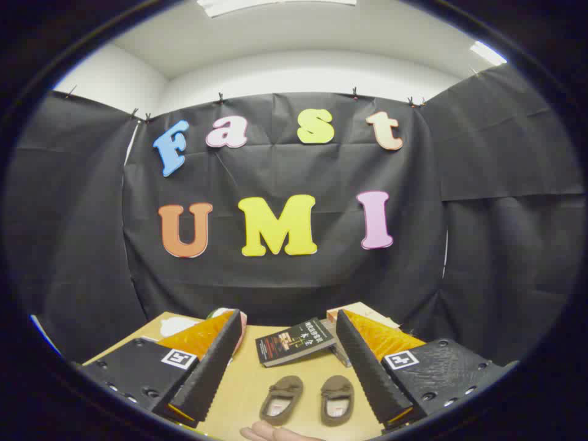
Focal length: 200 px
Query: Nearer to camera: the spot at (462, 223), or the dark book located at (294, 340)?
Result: The dark book located at (294, 340) is in front.
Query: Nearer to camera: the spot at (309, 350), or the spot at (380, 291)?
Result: The spot at (309, 350) is in front.
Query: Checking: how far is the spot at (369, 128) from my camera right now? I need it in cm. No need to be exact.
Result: About 90 centimetres from the camera.
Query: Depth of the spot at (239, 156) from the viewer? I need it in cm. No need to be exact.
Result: It's about 93 centimetres away.
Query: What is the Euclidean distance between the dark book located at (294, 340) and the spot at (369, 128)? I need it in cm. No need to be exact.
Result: 117 centimetres
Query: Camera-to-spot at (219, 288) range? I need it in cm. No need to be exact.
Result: Looks like 90 centimetres.
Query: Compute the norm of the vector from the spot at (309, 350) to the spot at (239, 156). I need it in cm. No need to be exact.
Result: Looks like 100 centimetres.
